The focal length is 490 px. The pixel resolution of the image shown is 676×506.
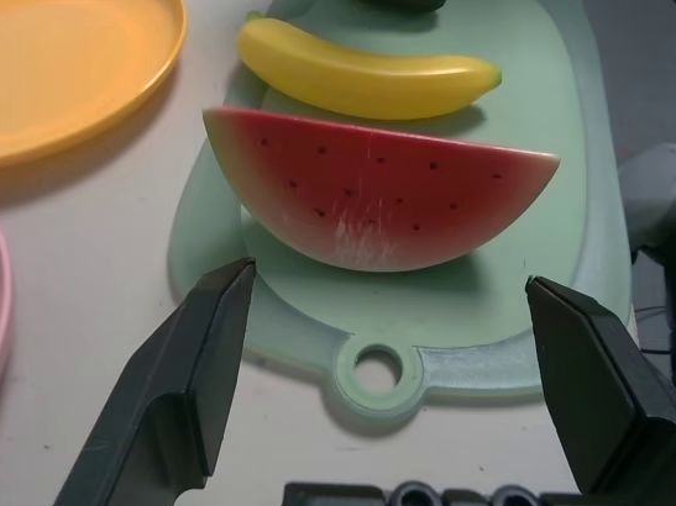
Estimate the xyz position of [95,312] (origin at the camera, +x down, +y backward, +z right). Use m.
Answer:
(0.024, -0.200, -0.099)

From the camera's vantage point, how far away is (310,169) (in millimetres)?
171

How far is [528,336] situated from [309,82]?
16.7 centimetres

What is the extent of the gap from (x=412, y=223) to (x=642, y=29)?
1940 millimetres

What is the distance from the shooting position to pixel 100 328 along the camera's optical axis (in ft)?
0.644

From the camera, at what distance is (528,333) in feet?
0.622

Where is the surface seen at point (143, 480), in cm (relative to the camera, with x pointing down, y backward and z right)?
(3.5, -7.4, -2.9)

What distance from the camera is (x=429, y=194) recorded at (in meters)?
0.173

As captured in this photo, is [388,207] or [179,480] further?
[388,207]

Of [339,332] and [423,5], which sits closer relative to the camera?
[339,332]

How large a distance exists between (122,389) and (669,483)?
0.291 feet

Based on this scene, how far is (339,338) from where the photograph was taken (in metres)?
0.188

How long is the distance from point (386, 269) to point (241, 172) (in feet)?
0.219

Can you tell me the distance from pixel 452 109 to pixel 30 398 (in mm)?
233

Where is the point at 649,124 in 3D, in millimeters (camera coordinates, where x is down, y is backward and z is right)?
(-377, -1393, 908)

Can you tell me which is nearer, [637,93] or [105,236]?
[105,236]

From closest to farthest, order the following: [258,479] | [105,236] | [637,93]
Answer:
1. [258,479]
2. [105,236]
3. [637,93]

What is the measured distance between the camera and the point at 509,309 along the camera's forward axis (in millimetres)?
196

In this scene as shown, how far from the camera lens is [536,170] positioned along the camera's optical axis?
6.45 inches

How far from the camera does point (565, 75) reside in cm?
28.4

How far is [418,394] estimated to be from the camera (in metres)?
0.175

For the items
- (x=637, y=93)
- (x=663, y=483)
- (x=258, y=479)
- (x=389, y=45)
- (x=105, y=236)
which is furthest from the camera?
(x=637, y=93)

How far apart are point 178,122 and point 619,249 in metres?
0.228
